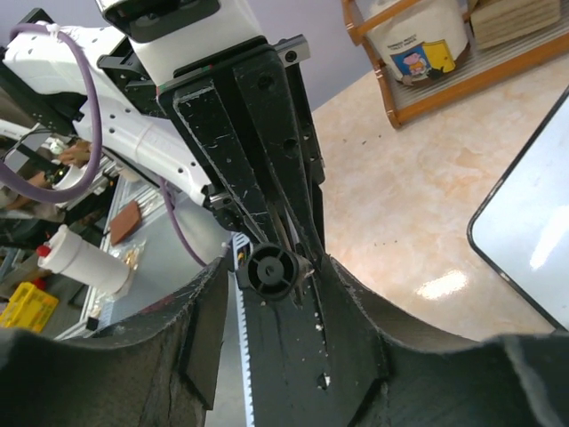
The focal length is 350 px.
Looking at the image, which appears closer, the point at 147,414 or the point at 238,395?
the point at 147,414

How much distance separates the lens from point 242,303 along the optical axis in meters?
0.543

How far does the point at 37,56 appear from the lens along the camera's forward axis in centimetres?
34.4

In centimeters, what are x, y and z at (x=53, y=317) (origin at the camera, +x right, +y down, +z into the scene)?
(-182.6, 79.6, 272.7)

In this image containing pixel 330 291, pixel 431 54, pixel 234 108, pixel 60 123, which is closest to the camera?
pixel 330 291

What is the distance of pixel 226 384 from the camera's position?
1.566 feet

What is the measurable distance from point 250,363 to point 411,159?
0.368 meters

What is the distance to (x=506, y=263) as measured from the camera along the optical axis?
331 millimetres

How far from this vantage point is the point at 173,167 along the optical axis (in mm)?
468

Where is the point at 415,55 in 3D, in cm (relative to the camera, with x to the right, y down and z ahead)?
(19.3, -23.7, 50.9)

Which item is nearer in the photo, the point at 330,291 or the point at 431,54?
the point at 330,291

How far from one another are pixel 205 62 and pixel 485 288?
348 millimetres

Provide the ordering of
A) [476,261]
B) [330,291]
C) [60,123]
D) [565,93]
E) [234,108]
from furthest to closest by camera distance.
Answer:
[60,123]
[476,261]
[565,93]
[234,108]
[330,291]

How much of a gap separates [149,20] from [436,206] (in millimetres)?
398

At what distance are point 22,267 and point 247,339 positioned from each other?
3267mm

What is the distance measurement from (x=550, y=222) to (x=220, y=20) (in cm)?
31.4

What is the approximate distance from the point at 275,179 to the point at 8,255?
3524 millimetres

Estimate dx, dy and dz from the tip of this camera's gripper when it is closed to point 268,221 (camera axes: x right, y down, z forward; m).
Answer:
(-0.004, -0.017, 0.029)

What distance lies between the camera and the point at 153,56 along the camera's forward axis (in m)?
0.157

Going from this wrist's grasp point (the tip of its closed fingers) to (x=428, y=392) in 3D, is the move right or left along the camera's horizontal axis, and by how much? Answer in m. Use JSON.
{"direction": "right", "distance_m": 0.025}

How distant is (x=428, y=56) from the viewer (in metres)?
0.506

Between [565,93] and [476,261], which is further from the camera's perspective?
[476,261]

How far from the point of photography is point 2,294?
2.852 metres

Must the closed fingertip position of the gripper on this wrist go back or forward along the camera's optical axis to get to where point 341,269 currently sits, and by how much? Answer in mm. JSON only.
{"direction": "back", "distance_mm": 20}

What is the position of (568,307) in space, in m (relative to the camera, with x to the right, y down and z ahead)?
(0.233, 0.074, 0.283)

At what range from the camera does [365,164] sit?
21.97 inches

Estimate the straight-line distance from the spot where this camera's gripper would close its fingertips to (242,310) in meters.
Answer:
0.410
